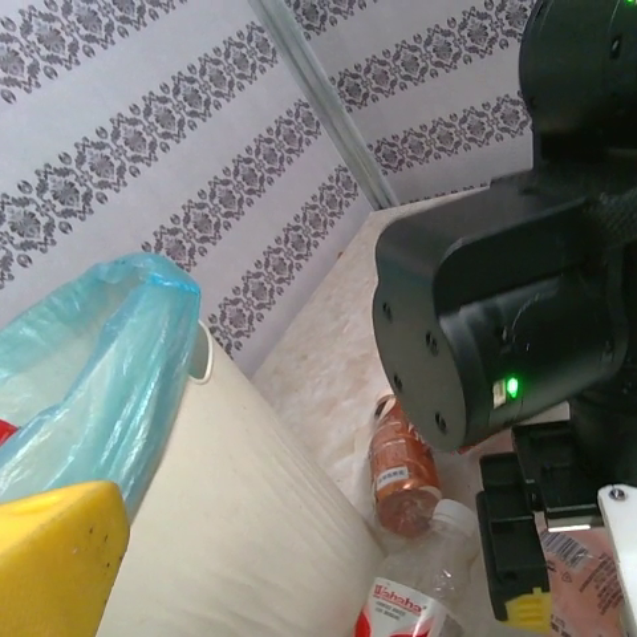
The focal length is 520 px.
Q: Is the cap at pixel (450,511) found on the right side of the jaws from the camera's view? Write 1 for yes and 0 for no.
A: 1
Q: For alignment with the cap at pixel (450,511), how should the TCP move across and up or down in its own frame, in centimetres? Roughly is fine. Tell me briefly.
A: Shift 5 cm to the right and 22 cm down.
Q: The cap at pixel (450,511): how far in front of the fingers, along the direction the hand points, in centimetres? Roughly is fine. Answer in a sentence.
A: Moving straight along its axis, the tool tip reaches the level of the cap at pixel (450,511) after 22 cm.
